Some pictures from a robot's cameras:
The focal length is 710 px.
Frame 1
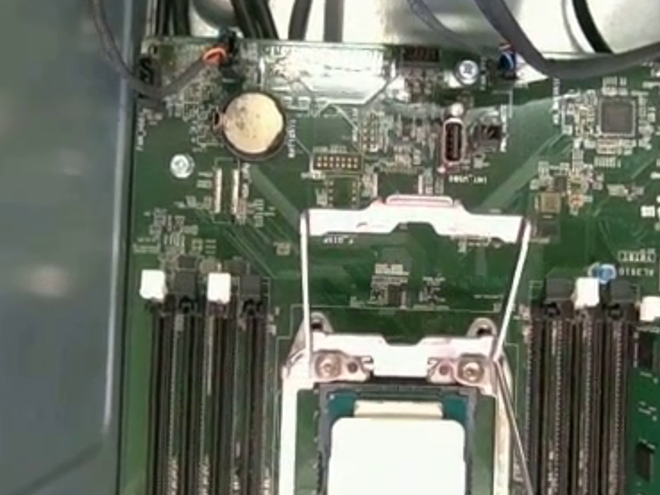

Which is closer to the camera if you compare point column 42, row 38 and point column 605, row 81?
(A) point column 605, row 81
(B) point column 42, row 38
B
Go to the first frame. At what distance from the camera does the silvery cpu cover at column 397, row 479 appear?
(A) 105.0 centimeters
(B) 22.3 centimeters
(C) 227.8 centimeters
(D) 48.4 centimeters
B
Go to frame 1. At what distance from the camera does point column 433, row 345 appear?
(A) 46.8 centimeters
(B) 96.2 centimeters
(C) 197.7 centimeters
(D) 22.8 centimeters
D
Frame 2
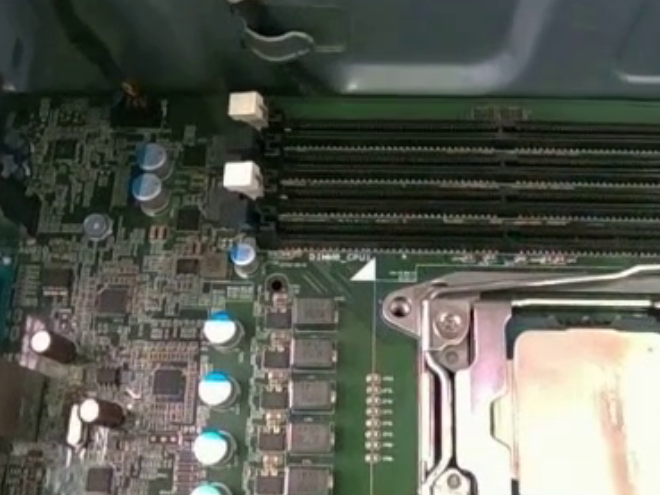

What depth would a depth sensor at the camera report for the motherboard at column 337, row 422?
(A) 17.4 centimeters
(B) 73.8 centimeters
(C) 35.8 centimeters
A
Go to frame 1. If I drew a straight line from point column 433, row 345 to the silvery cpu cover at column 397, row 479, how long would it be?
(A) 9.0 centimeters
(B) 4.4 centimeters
B
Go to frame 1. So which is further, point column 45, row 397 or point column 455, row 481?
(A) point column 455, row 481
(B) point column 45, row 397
A
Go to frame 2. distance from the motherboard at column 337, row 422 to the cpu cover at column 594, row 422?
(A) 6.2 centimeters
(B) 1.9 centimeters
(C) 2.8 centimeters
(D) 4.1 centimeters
A
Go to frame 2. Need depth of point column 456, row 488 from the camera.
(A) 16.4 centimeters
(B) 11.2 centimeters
A
